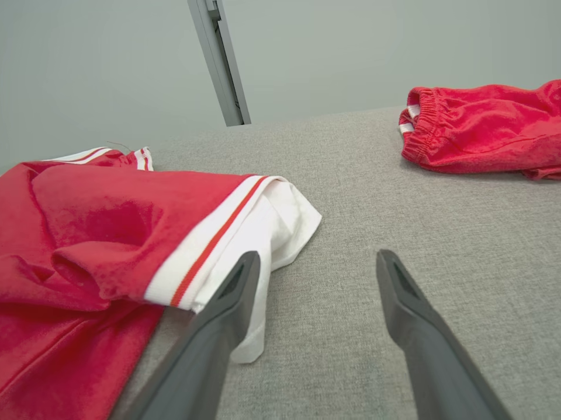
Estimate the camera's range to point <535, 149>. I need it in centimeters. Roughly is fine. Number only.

19

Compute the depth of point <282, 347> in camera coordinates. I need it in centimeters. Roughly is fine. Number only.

15

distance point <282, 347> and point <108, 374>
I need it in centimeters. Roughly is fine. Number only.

8

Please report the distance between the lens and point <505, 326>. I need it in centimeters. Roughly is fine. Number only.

13

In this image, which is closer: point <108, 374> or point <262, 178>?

point <108, 374>

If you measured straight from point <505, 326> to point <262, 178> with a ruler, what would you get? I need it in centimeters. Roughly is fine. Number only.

16

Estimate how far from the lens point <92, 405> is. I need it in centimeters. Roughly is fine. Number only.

13

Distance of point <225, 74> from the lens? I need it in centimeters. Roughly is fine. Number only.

67

